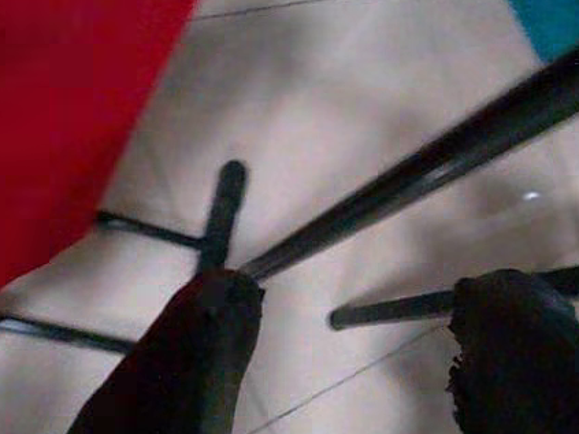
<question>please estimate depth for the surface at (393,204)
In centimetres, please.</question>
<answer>The z-distance from the camera to the surface at (393,204) is 31.5 cm.</answer>
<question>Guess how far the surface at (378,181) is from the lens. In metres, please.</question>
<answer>The z-distance from the camera to the surface at (378,181) is 0.319 m.</answer>
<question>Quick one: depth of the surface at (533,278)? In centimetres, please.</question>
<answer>Relative to the camera, the surface at (533,278) sits at a depth of 9.1 cm.</answer>
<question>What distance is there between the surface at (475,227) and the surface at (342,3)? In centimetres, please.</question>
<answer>The real-world distance between the surface at (475,227) and the surface at (342,3) is approximately 43.9 cm.</answer>
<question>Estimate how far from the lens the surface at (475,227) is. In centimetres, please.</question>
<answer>Looking through the camera, the surface at (475,227) is about 88.7 cm away.</answer>
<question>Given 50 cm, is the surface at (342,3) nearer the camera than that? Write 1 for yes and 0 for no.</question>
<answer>0</answer>
